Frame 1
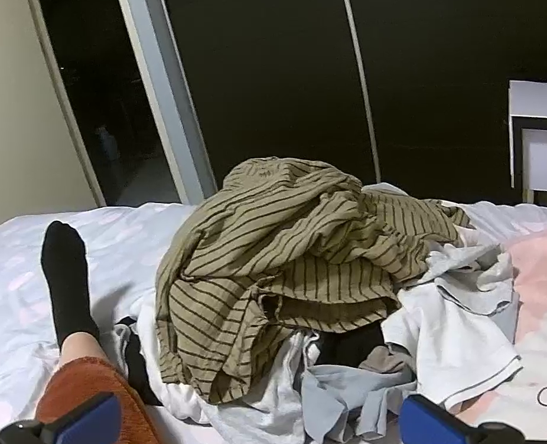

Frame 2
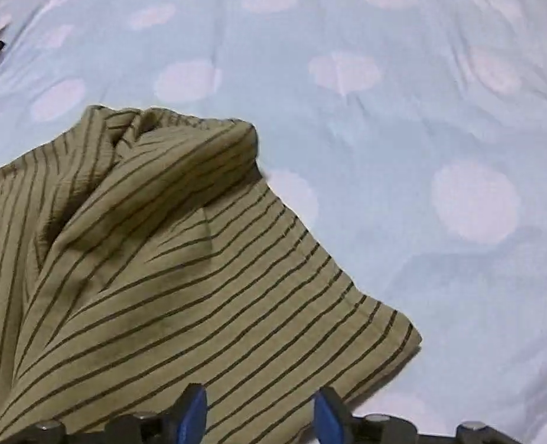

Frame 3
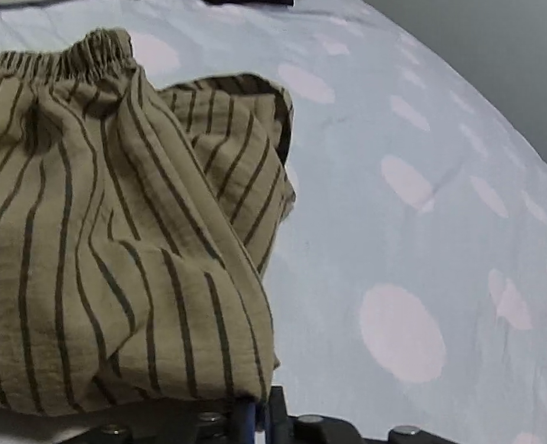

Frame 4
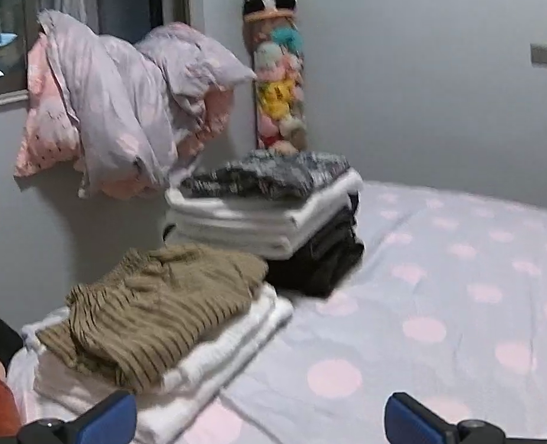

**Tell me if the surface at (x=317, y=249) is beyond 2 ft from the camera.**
Yes.

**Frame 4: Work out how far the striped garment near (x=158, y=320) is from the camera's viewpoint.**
1.6 ft.

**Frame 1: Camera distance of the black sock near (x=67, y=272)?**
2.1 ft.

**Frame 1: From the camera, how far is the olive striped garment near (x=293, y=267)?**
1.4 ft.

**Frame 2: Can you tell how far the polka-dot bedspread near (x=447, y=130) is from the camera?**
1.1 ft.

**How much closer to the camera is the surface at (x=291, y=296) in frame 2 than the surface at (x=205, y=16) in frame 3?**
0.7 ft.

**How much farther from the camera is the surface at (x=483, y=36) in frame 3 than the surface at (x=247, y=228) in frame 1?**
4.0 ft.

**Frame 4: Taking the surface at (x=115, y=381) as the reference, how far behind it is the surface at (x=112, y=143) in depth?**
2.8 ft.

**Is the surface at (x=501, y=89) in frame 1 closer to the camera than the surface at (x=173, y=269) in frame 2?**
No.

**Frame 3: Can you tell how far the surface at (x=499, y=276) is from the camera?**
1.3 ft.

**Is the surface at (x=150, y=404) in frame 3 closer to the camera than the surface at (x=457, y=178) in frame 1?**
Yes.

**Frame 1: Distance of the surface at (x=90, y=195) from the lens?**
9.1 ft.

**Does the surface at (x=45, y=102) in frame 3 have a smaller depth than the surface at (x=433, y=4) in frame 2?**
Yes.

